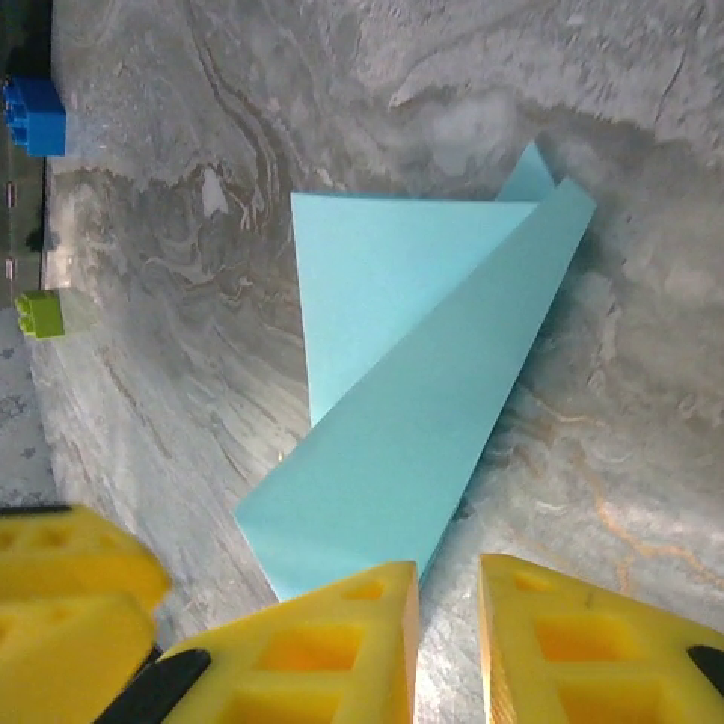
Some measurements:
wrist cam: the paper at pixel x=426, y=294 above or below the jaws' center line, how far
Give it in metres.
0.027 m up
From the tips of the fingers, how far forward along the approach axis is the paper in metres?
0.062 m
